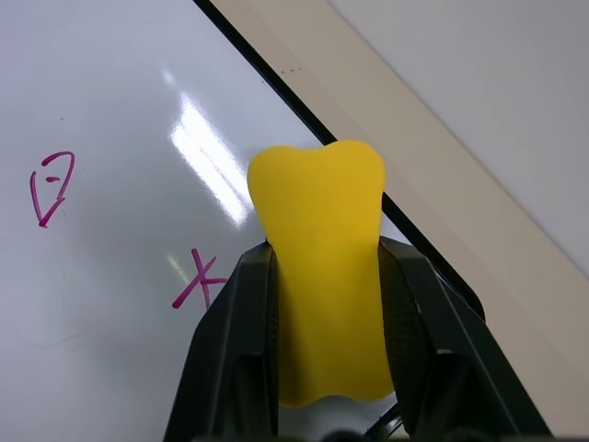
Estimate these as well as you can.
Operator: How far is the surface at (390, 224) from me, looking through this camera? [cm]
Robot: 14.2 cm
Operator: How far is the surface at (279, 174) from me, looking through this camera? [cm]
Robot: 9.7 cm
Operator: How far is the surface at (295, 133) from me, looking through this camera? [cm]
Robot: 13.1 cm
Operator: How far is the surface at (369, 276) from me, looking through this camera? [cm]
Robot: 9.3 cm
Operator: How far is the surface at (111, 394) from me, looking through this camera? [cm]
Robot: 10.9 cm
Operator: How far is the surface at (58, 357) from me, looking through this camera? [cm]
Robot: 11.2 cm
Operator: The surface at (363, 239) — depth? [cm]
Robot: 9.4 cm
Operator: I need the actual distance from the surface at (58, 357) to the surface at (111, 394), not the on-screen one. [cm]
Robot: 2.1 cm
